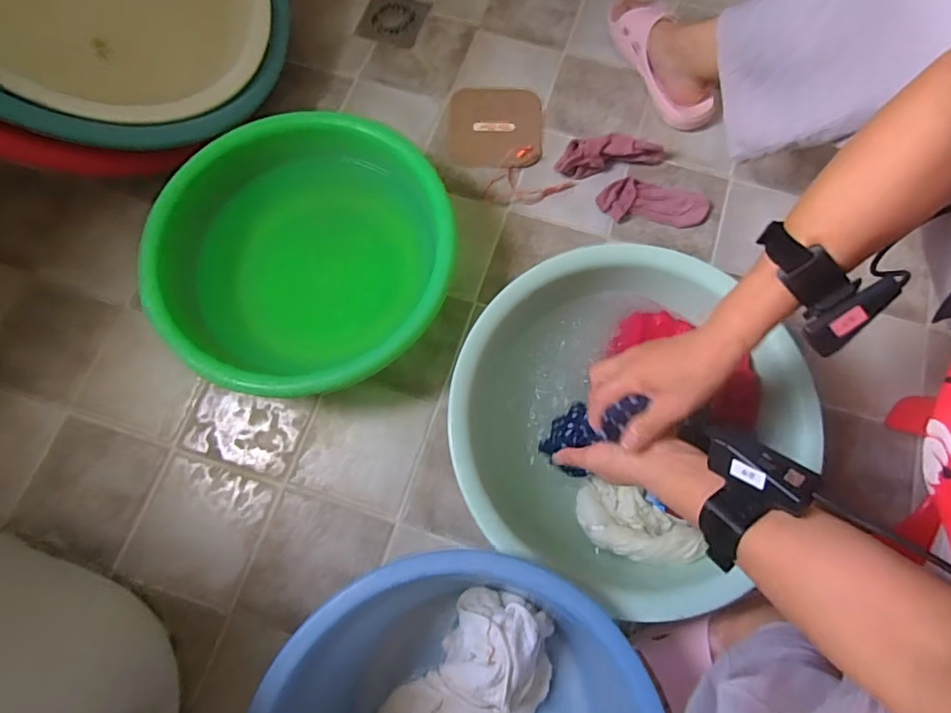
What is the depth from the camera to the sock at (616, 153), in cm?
77.7
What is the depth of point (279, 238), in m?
0.616
